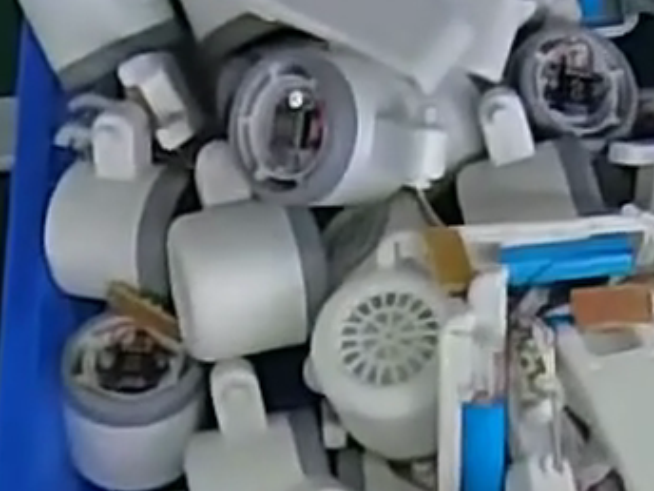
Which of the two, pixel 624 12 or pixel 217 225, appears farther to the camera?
pixel 624 12

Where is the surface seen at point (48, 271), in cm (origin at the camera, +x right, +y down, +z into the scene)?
(-11.2, 1.0, 57.2)

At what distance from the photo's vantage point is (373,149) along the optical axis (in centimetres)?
51.7

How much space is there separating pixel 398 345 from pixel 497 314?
0.128ft

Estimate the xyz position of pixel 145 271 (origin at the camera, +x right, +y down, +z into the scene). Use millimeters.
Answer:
(-73, 10, 569)

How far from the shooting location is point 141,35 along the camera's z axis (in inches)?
24.03

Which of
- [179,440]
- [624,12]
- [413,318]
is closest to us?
[413,318]

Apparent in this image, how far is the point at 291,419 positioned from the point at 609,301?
0.13 metres

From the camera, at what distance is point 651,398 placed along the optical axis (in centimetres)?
48.7

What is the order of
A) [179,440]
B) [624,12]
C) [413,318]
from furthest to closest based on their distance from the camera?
[624,12] → [179,440] → [413,318]

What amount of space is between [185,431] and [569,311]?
159mm

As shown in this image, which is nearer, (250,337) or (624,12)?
(250,337)

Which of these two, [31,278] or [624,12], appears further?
[624,12]

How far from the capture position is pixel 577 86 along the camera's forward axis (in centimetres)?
59.5

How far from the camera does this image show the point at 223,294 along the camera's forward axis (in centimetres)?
52.5

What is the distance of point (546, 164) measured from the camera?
54.8cm

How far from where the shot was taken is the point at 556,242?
50.9 centimetres

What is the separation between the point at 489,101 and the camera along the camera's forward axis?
54.8cm

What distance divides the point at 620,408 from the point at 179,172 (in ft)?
0.67

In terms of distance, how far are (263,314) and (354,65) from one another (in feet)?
0.33

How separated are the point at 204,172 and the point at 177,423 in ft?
0.33

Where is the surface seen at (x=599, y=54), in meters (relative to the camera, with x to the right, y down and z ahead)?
(0.119, -0.083, 0.599)

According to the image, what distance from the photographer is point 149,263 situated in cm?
56.9
